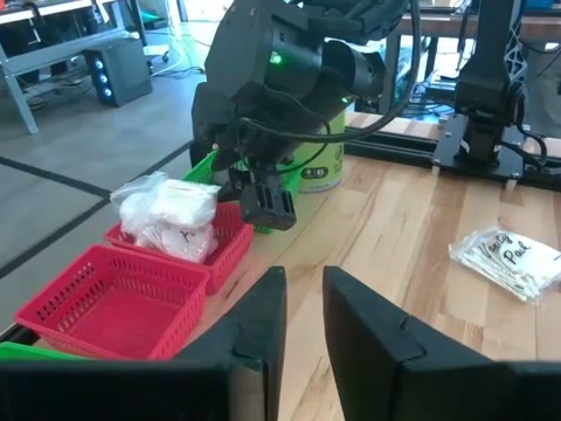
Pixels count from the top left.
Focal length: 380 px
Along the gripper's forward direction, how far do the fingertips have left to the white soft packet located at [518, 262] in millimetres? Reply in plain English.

273 millimeters.

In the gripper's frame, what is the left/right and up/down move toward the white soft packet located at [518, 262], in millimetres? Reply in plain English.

Move 256 millimeters right and 135 millimeters down.

